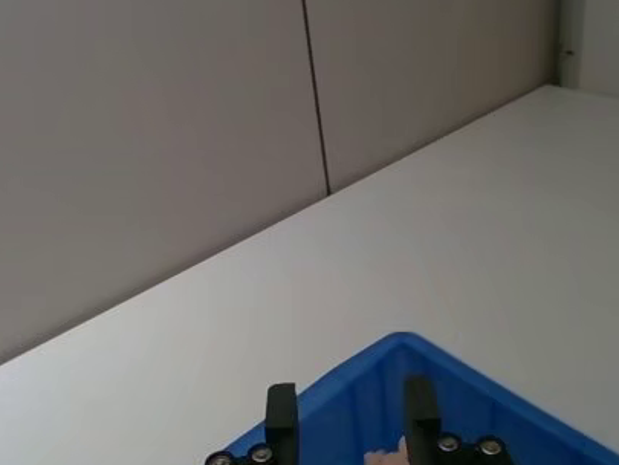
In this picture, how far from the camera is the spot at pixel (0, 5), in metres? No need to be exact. Approximately 0.39 m.
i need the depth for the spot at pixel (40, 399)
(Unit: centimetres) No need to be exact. It's roughly 43 cm from the lens.
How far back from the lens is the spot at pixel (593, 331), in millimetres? Somewhere near 429 mm.
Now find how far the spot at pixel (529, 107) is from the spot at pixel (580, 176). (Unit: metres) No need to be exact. 0.20 m or so.
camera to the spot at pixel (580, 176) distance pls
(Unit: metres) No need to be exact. Estimated at 0.62 m.
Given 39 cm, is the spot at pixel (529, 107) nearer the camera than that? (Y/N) N
